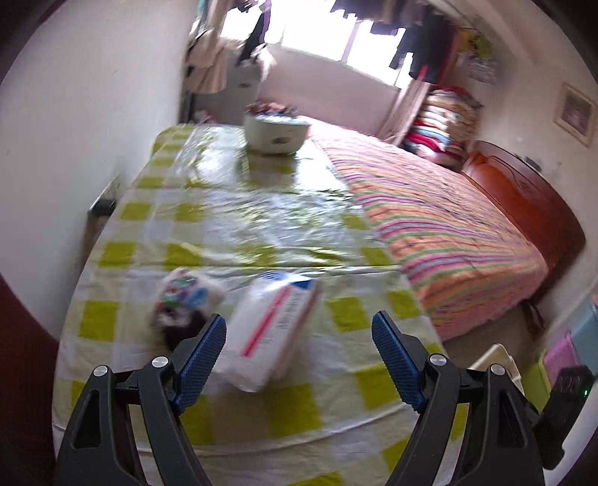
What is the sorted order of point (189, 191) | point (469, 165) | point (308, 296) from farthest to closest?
1. point (469, 165)
2. point (189, 191)
3. point (308, 296)

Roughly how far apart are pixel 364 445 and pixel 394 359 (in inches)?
7.55

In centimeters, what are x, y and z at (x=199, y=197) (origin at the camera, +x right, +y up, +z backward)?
(-19.8, 11.1, -41.7)

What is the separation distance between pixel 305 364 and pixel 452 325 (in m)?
0.63

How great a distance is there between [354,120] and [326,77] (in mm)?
670

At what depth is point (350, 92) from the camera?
2220mm

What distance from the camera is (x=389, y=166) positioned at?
964 millimetres

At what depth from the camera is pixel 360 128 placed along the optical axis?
2.58 meters

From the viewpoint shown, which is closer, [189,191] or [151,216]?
[151,216]

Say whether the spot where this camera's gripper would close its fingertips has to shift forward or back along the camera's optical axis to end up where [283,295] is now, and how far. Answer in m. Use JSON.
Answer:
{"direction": "forward", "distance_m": 0.120}

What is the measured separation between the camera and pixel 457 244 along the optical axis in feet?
1.88

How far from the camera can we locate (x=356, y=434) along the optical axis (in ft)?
0.62

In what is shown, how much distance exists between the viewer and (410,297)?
1.216 feet

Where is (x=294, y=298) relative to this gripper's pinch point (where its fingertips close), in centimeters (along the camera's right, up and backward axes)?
(-0.5, -1.5, -12.0)

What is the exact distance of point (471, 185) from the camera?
69.24 inches

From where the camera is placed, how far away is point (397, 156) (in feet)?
4.01

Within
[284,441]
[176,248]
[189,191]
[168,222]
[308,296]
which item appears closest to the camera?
[284,441]

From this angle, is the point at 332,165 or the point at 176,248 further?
the point at 332,165

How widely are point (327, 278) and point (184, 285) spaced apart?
213mm

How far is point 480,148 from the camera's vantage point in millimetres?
1800

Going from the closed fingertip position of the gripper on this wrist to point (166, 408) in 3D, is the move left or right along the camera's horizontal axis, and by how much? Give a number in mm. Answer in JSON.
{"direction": "left", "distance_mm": 40}

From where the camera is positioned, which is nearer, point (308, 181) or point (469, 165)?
point (308, 181)

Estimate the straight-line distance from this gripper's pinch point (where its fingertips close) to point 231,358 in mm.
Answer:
93

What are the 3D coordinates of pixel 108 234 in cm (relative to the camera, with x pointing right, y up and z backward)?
(-31.8, 3.2, -28.2)

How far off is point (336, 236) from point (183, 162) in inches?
17.05

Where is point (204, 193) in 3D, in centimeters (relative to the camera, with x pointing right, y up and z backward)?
(-19.4, 12.4, -43.2)

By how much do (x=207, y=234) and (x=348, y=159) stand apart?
69.5cm
